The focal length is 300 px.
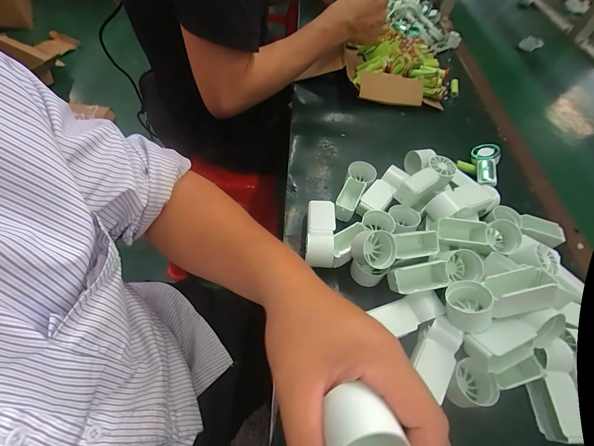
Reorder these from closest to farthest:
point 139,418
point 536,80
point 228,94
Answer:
1. point 139,418
2. point 228,94
3. point 536,80

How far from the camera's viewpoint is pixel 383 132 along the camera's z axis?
52.9 centimetres

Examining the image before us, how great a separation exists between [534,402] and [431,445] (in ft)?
0.736

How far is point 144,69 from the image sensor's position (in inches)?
26.70

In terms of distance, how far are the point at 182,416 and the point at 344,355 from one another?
0.761 ft

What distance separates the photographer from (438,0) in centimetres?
92.4

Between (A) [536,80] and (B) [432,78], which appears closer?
(B) [432,78]

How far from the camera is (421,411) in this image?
0.147m

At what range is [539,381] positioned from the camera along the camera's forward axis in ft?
0.929

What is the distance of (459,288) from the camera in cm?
30.4

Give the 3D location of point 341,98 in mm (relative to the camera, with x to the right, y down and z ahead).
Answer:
(83, -236, 565)

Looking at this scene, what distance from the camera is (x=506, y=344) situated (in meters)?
0.269

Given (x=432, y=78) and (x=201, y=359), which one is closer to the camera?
(x=201, y=359)

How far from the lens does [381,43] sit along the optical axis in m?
0.647

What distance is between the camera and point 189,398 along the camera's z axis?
0.325 meters

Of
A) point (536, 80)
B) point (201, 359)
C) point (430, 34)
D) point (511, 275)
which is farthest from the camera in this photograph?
point (536, 80)

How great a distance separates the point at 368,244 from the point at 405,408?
0.199 metres

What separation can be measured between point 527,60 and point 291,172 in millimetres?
894

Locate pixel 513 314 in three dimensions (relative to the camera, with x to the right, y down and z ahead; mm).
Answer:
(206, 87, 284)

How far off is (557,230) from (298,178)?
0.355 metres

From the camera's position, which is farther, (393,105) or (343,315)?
(393,105)

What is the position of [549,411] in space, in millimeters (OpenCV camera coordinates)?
(234, 174, 276)

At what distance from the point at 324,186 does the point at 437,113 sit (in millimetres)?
308
